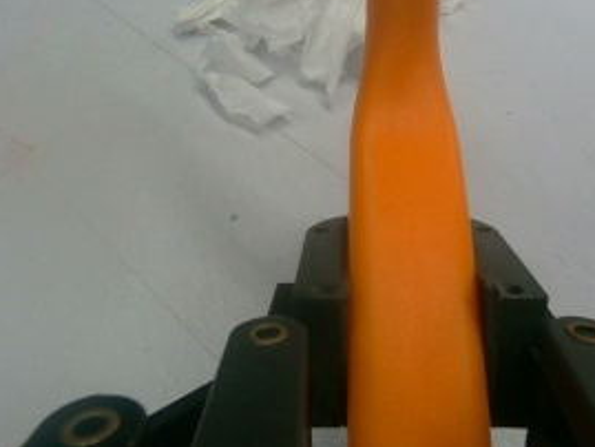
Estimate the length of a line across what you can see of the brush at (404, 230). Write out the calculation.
Actual span ≈ 2.2 cm
Opposite edges: (348, 230), (470, 230)
Span in the image = 470 − 348 = 122 px
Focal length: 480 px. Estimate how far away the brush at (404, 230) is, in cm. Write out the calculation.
Distance from the camera = focal length × actual span / span in the image = 480 × 2.2 / 122 = 8.7 cm
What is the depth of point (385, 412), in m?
0.073
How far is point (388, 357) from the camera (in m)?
0.077
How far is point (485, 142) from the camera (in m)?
0.229
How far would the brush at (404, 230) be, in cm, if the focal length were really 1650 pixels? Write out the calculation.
Distance from the camera = focal length × actual span / span in the image = 1650 × 2.2 / 122 = 29.8 cm
